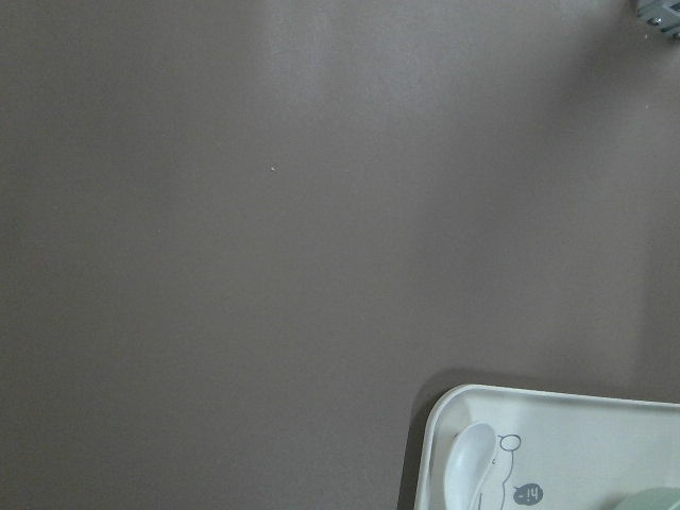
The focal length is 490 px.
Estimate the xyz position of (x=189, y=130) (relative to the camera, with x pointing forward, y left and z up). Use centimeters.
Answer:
(28.2, 8.6, 7.3)

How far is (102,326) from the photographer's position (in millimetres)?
264

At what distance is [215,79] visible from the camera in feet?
0.944

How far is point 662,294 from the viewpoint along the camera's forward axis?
16.88 inches

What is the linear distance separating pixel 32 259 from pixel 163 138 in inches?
3.64

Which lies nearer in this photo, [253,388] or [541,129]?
[253,388]

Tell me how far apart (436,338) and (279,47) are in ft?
0.706

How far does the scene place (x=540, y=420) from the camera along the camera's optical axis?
14.70 inches

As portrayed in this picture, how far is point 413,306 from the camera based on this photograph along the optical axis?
0.336 m

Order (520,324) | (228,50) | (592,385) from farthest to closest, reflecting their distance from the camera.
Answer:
1. (592,385)
2. (520,324)
3. (228,50)

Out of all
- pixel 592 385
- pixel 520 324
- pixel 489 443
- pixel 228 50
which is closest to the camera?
pixel 228 50

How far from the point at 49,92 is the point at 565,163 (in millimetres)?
354

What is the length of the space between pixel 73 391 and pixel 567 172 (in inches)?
14.60

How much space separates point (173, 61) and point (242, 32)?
0.045 meters

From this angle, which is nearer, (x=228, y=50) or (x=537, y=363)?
(x=228, y=50)

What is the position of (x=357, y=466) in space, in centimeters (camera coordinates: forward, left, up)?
(31.8, -1.1, -13.5)

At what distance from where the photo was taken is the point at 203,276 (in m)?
0.284

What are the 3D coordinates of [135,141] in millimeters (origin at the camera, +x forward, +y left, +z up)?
(271, 112, 64)

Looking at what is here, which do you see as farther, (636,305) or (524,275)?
(636,305)

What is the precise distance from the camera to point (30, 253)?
0.825 feet

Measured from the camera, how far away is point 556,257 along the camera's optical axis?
1.259 feet

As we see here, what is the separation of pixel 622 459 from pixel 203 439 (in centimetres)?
34.0

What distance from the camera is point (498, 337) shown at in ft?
1.187
